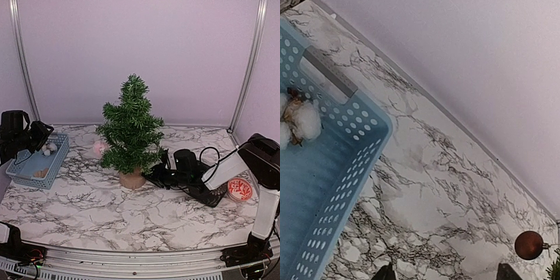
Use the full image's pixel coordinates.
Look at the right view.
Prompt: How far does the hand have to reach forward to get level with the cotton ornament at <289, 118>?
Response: 6.6 inches

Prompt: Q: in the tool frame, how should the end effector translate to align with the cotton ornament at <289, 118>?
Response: left 7.3 inches, up 1.2 inches

